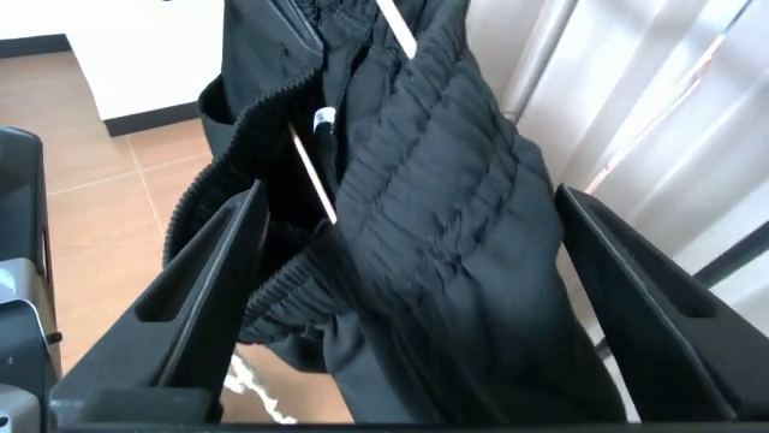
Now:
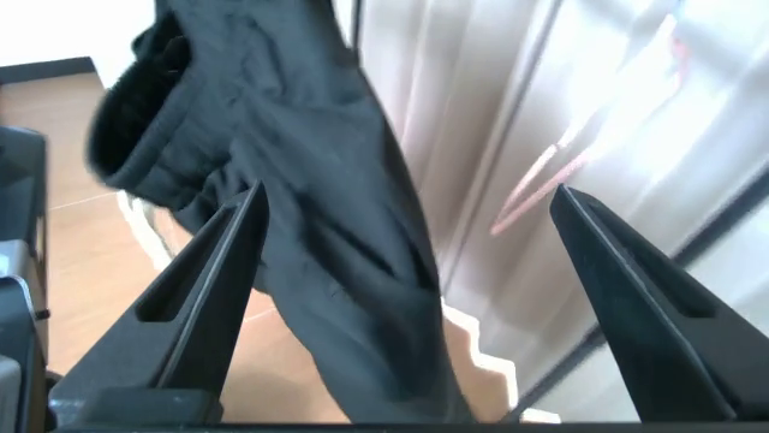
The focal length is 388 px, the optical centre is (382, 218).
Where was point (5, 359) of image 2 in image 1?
[19, 390]
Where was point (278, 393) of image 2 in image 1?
[275, 389]
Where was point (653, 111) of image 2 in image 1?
[666, 116]
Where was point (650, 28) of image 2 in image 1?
[669, 33]
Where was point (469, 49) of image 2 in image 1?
[475, 44]
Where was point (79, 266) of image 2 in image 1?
[63, 261]
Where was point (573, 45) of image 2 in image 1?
[587, 45]
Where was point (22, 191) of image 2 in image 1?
[21, 202]
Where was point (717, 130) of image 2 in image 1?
[731, 138]
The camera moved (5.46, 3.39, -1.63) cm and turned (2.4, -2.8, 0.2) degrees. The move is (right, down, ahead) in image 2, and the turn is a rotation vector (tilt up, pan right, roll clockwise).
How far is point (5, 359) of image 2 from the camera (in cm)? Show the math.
Match in image 1: (19, 390)
Lens distortion: too large to triangulate
Depth by eye ~ 35.9 cm
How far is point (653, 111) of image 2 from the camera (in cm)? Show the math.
Match in image 1: (666, 116)
Lens distortion: small
With the camera's turn undone = (666, 116) rotated by (-2.4, 2.8, -0.2) degrees = (693, 129)
Disparity in x = 693 - 653 = 40 px
Pixels from centre = 693 - 382 = 311 px
Depth = (focal length * move right - pixels from centre * move ahead) / disparity = (388 * 5.46 - 311 * (-1.63)) / 40 = (2118.48 - (-506.93)) / 40 = 2625.41 / 40 = 65.6 cm
